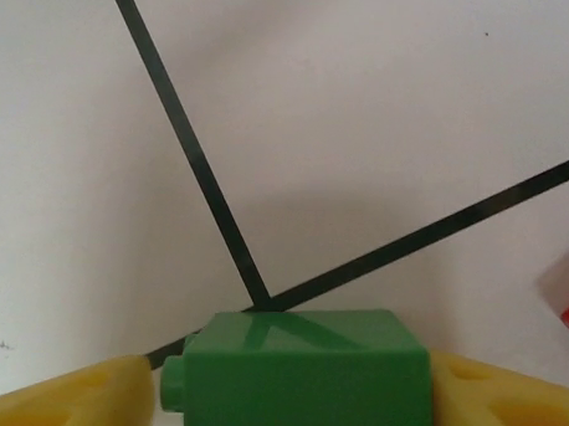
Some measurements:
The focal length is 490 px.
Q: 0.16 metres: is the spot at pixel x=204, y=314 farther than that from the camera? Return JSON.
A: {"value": false}
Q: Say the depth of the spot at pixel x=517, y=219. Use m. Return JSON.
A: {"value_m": 0.106}
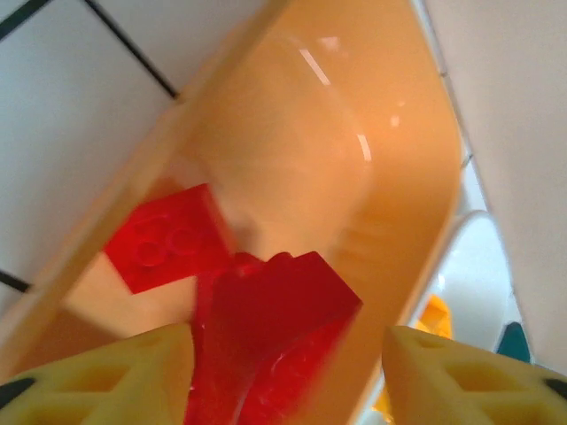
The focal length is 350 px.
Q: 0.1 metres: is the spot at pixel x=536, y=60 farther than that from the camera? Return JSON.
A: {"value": true}
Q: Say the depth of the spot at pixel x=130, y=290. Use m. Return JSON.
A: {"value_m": 0.147}
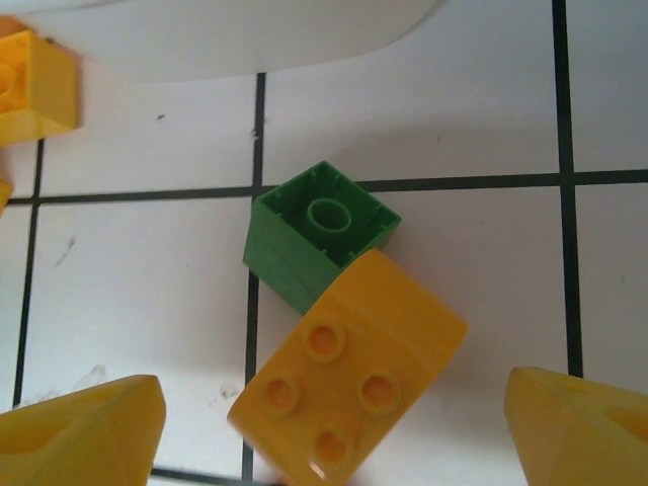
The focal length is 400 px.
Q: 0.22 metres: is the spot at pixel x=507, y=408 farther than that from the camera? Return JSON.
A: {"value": false}
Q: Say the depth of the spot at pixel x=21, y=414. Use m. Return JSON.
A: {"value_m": 0.072}
